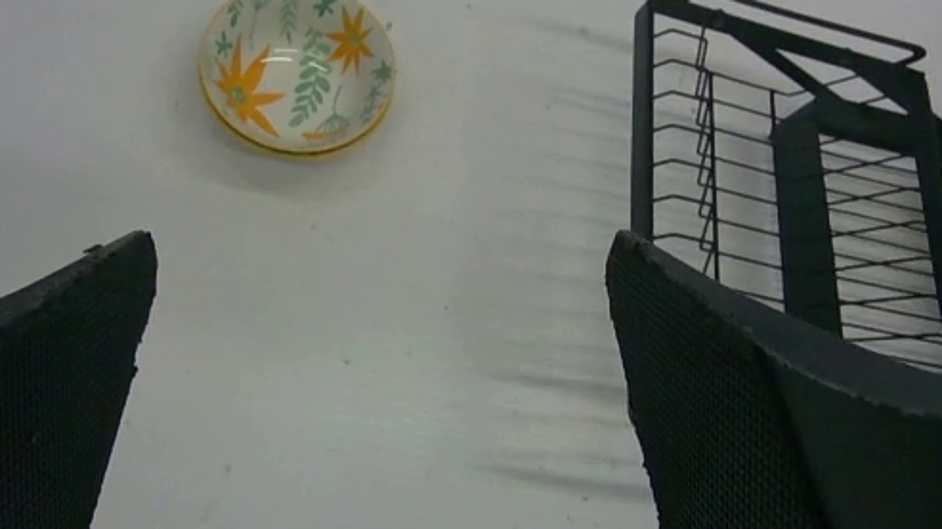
Aligning the TCP with the floral bowl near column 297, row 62 requires a shift to the left.
